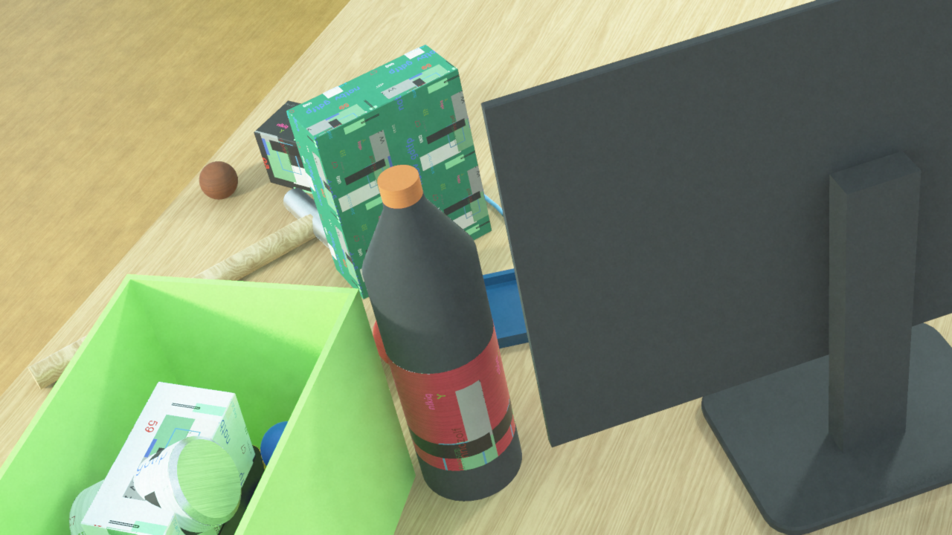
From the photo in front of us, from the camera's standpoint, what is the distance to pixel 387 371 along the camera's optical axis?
4.153 ft

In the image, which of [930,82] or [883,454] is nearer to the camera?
[930,82]

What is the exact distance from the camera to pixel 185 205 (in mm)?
1518

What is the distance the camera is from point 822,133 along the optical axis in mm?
914

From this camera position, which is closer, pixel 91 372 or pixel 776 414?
pixel 91 372

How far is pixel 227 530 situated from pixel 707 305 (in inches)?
15.57

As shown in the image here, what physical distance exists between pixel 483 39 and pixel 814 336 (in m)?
0.763

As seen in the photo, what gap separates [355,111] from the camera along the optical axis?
4.064ft

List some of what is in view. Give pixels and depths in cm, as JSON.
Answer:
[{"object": "box", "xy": [381, 137], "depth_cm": 125.6}, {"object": "bottle", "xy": [440, 342], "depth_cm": 101.3}]

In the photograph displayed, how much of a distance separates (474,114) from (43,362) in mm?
552

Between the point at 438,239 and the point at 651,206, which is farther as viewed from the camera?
the point at 438,239

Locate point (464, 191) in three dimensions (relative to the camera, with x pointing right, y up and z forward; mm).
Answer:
(-11, 76, 1346)

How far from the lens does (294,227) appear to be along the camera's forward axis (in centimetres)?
141.3

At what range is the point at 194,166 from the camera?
3055 millimetres

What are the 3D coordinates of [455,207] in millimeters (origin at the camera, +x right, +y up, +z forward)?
(-20, 60, 1350)

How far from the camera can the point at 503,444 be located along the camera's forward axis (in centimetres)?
111.3

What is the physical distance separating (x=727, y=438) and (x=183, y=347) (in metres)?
0.457

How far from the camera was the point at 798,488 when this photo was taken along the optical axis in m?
1.075
